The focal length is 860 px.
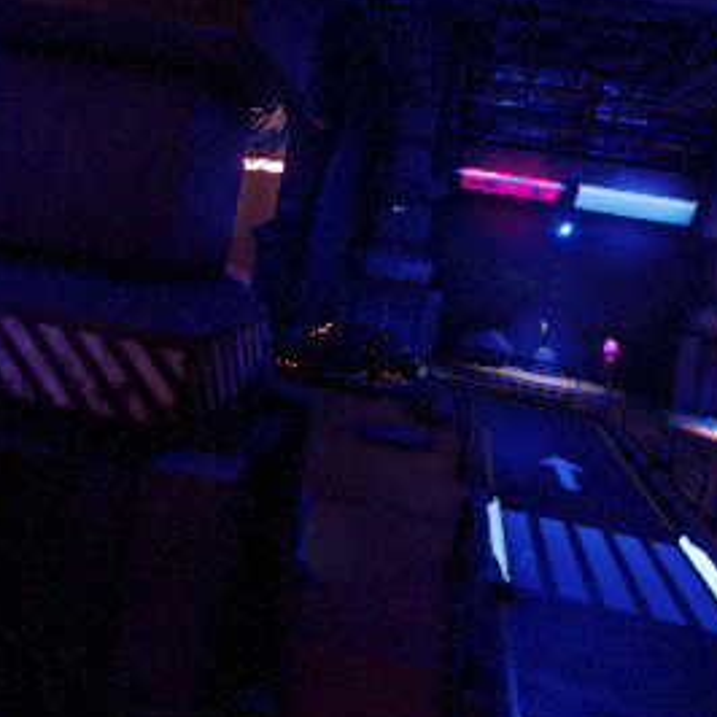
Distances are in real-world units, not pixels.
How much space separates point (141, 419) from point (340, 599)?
523 cm

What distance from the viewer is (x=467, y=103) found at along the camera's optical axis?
34.1 metres

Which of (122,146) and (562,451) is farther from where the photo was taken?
(562,451)

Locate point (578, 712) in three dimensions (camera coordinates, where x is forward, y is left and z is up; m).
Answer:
(10.52, -2.45, -3.89)

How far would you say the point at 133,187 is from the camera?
760 centimetres

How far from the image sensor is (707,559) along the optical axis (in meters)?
16.3

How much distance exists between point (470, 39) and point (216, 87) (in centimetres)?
2473

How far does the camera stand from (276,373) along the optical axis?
27041 mm

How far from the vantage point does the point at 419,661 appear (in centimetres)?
1053

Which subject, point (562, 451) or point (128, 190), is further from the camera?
point (562, 451)

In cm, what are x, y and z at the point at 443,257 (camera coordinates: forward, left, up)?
(3636, -352, 446)

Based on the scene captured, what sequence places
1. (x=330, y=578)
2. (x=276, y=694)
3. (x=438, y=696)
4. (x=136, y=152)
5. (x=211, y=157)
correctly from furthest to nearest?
(x=330, y=578)
(x=438, y=696)
(x=276, y=694)
(x=211, y=157)
(x=136, y=152)

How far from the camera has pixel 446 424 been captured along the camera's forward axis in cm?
2325

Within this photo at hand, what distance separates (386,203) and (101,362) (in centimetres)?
2691

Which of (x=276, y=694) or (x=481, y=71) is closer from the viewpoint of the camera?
(x=276, y=694)

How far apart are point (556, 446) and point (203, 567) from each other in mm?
18229

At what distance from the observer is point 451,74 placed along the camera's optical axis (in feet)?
101

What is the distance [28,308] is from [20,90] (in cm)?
205

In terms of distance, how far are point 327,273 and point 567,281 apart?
10.2m

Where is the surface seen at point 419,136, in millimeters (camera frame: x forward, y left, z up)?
(31908, -2256, 8549)

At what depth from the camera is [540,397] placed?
2969cm

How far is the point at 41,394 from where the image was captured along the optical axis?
754 centimetres

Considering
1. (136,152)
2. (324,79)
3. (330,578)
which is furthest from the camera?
(324,79)
